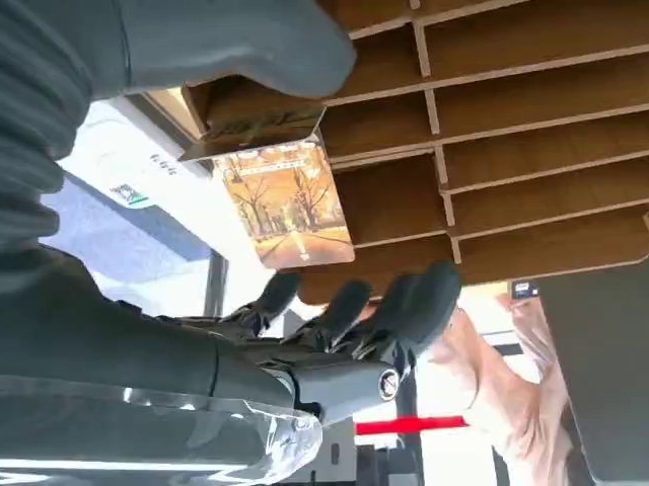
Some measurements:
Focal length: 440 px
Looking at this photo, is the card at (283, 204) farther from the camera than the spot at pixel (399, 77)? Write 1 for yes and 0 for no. 1
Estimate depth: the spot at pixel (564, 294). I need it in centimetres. 30.2 centimetres.
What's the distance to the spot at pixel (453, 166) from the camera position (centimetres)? 20.5 centimetres.
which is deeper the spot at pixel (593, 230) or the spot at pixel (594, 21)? The spot at pixel (593, 230).
